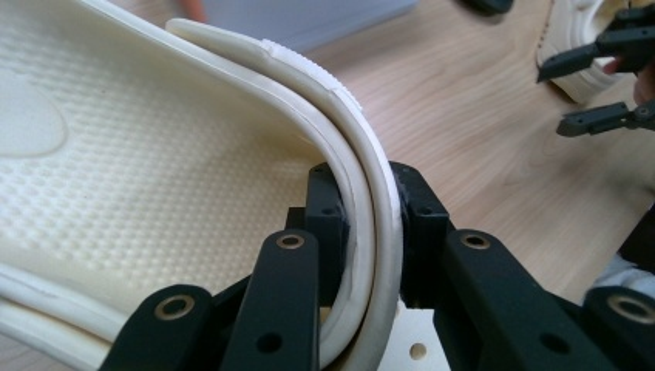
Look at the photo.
What is the distance between pixel [536, 17] and pixel [481, 173], measured point to point, in millimetres? Answer in a sentence.

Measured in 3D, the distance from pixel [536, 17] to pixel [481, 173] is 278 mm.

How far does pixel [50, 257] lie from the point of view of this shot, in millimetres? Answer in a sentence.

The distance between the lens and pixel [50, 257] is 102 mm.

Depth reading at pixel [481, 173], in millimetres? Answer in a sentence.

The depth of pixel [481, 173] is 319 mm.

How much farther away does pixel [536, 17] sit than pixel [612, 54], in millimetres? Answer in a sentence.

From the camera, pixel [536, 17] is more distant than pixel [612, 54] by 181 mm.

Please report the distance between the lens and pixel [488, 149]. [millimetres] Answer in a sentence.

Along the camera's viewing axis, pixel [488, 149] is 333 mm out.

Say the depth of pixel [479, 224]. [millimetres] Answer in a sentence.

Pixel [479, 224] sits 299 mm from the camera.

